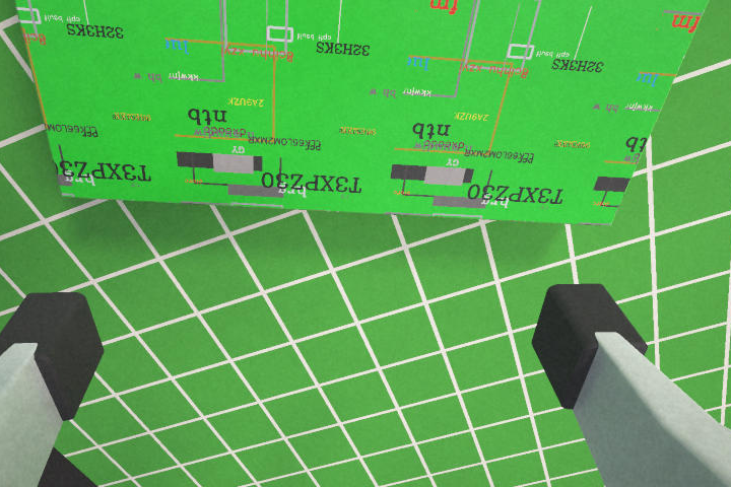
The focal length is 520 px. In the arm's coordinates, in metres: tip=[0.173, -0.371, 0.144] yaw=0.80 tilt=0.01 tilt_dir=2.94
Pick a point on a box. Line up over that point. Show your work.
Box: pixel (356, 101)
Going straight down, the gripper lands at: (318, 146)
Error right in the image: about 0.012 m
Error up in the image: about 0.014 m
Image right, in the arm's axes = (cos(yaw), sin(yaw)) = (cos(0.80), sin(0.80)) = (0.697, 0.717)
Image up, in the arm's axes = (-sin(yaw), cos(yaw)) = (-0.717, 0.697)
Move = error right * image right + error up * image up = 0.012 * (0.697, 0.717) + 0.014 * (-0.717, 0.697) = (-0.002, 0.018) m
New position = tip + move = (0.173, -0.371) + (-0.002, 0.018) = (0.171, -0.353) m
Distance to move = sqrt((-0.002)^2 + 0.018^2) = 0.018 m
Lined up before moving (within 0.02 m)? 0.018 < 0.02, so yes
